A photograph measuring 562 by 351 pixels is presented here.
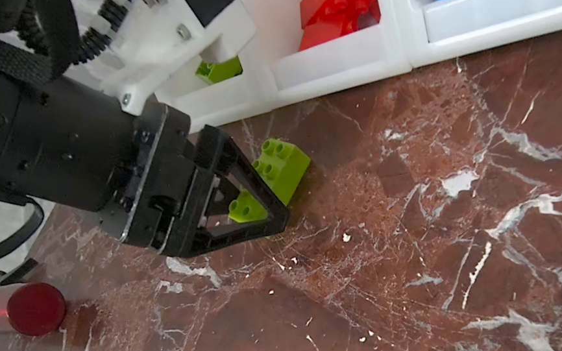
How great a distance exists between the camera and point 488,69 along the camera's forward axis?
0.261 metres

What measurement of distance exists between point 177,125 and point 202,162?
0.070ft

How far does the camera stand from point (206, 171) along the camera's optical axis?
246 millimetres

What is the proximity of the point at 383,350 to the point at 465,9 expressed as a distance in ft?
0.585

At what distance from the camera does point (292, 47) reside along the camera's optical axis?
362 millimetres

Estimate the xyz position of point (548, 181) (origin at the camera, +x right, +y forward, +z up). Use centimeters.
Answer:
(13.4, 20.1, -0.1)

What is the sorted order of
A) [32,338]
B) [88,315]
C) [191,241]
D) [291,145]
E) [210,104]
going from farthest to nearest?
[32,338] → [88,315] → [210,104] → [291,145] → [191,241]

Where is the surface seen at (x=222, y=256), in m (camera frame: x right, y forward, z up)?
(-0.043, 0.356, -0.060)

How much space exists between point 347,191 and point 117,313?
0.247 metres

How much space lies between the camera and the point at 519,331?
176mm

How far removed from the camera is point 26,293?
46.8 cm

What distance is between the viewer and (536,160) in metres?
0.211

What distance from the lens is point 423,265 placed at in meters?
0.228

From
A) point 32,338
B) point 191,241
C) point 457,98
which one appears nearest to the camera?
point 191,241

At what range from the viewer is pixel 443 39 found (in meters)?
0.248

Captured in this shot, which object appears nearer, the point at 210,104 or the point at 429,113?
the point at 429,113

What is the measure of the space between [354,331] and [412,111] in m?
0.140

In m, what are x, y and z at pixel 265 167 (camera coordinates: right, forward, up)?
(-0.009, 0.335, 0.004)

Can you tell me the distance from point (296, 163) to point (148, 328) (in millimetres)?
179

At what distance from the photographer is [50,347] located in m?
0.474

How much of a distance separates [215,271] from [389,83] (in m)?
0.185

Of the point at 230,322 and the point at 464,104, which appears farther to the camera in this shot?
the point at 230,322
